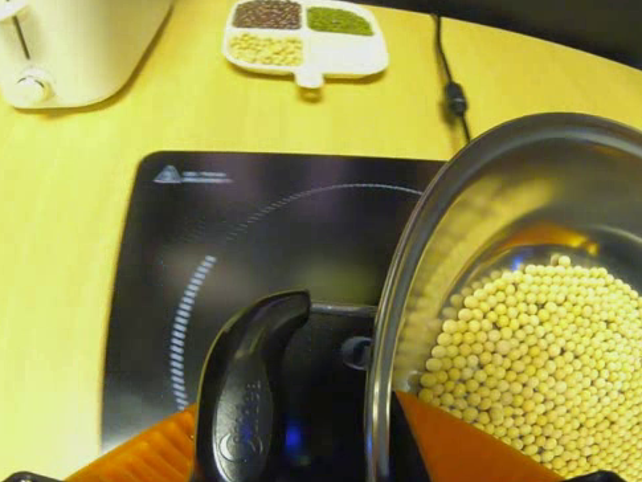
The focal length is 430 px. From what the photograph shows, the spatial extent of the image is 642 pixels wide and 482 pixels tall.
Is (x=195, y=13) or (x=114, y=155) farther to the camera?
(x=195, y=13)

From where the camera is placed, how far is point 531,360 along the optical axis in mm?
172

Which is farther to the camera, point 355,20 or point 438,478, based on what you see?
point 355,20

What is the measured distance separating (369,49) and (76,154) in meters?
0.283

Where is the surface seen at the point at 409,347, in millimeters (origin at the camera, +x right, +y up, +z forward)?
(36, -50, 165)

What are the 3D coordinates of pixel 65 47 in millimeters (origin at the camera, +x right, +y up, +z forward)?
(-180, 152, 228)

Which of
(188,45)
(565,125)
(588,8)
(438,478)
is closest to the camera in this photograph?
(438,478)

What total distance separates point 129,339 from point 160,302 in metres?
0.028

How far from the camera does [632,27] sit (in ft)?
1.352

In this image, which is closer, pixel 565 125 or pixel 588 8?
pixel 565 125

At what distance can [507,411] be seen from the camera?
15.9cm

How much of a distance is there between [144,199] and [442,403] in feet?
0.657

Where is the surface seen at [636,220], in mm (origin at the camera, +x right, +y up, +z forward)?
(171, 10, 183)

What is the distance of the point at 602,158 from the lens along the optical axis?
16.0 cm

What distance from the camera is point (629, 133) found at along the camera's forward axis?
0.153 m

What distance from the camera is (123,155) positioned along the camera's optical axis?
0.906ft

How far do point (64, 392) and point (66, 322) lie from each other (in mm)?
47

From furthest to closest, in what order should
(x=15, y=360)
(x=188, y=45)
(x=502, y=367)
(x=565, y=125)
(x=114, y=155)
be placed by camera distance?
(x=188, y=45), (x=114, y=155), (x=15, y=360), (x=502, y=367), (x=565, y=125)

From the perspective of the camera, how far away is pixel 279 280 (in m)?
0.213

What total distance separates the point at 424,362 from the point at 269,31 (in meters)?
0.353

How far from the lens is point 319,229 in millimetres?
230

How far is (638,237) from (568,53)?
0.439 m

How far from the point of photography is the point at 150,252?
0.217 meters
